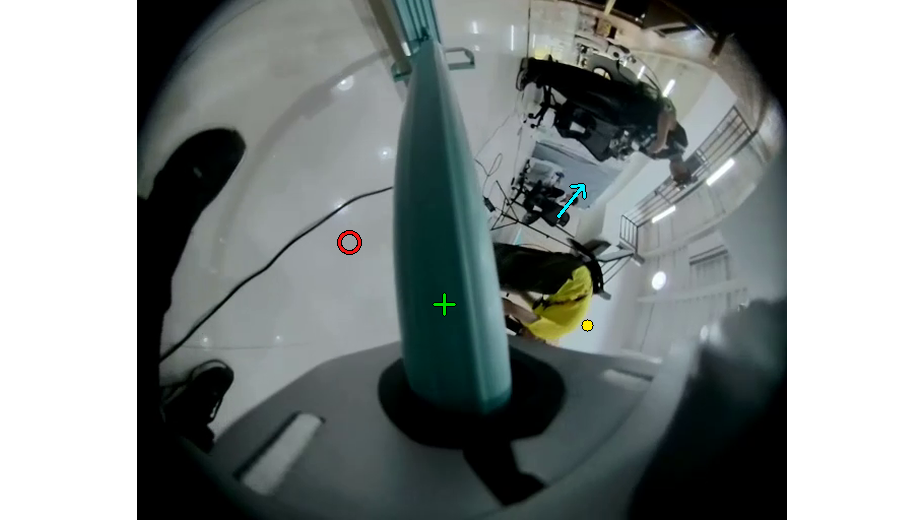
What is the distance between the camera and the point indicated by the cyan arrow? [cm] 258.0
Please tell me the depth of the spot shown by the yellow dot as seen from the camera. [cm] 268.6
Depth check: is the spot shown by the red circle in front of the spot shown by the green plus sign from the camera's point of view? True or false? false
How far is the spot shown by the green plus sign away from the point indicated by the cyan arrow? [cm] 392.2
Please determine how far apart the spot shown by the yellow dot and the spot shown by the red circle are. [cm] 412.6
